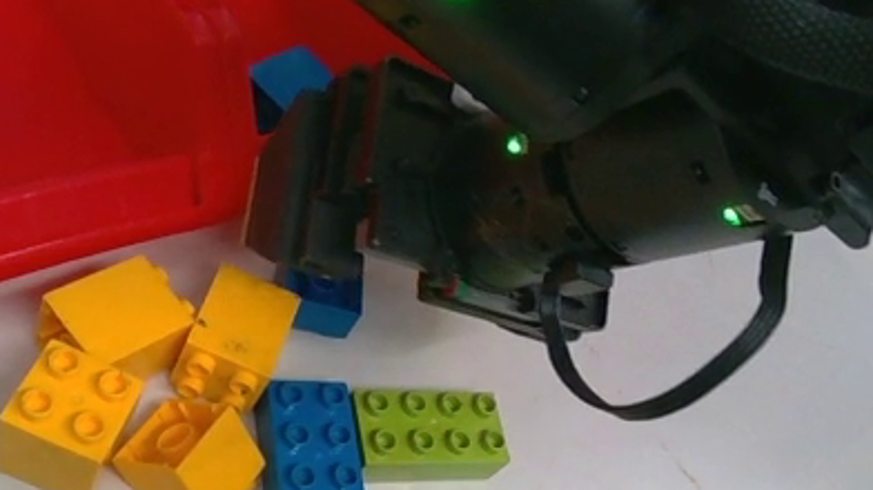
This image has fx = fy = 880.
If the camera were level and pointing due south, would the red tray located at (21, 50) be toward the west or east?
east
If you faced the camera, which of your ears, left or right, would be farther from the red tray located at (21, 50)?
left
